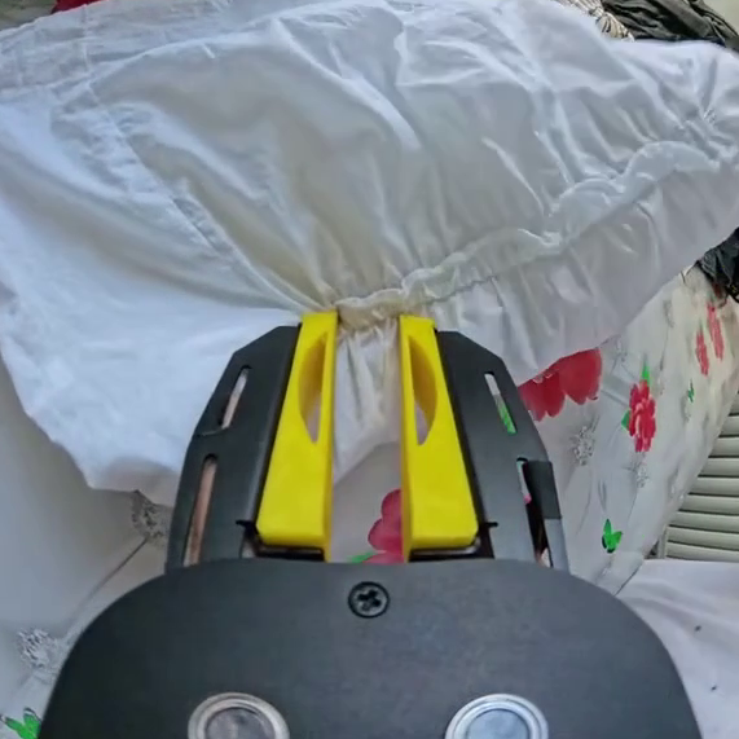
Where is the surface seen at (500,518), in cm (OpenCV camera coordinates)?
(2.6, 3.0, 6.8)

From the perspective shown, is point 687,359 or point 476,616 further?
point 687,359

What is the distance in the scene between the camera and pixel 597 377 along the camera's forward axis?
297mm

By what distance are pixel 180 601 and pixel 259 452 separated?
0.118 feet

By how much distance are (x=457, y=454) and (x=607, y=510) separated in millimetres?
319

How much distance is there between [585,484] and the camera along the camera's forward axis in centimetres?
27.8

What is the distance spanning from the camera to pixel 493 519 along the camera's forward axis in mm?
67

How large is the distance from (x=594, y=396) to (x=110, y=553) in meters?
0.365

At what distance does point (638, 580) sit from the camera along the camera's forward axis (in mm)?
326

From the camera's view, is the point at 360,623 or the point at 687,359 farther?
the point at 687,359

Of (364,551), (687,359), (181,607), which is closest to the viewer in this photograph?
(181,607)

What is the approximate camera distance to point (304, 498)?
0.071 metres

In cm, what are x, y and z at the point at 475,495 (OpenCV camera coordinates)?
(2.2, 2.7, 7.3)

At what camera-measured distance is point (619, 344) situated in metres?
0.323

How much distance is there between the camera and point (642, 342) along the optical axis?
355 mm

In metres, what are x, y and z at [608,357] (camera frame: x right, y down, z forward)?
(0.233, -0.005, 0.310)

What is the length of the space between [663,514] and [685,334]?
28.7cm

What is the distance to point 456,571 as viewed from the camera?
0.054 meters

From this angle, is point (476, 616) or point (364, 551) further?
point (364, 551)

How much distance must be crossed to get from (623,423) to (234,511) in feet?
1.230

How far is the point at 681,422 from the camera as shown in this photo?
0.406 m

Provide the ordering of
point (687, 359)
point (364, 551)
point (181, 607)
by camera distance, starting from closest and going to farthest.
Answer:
point (181, 607) → point (364, 551) → point (687, 359)

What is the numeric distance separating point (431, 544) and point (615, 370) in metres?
0.342
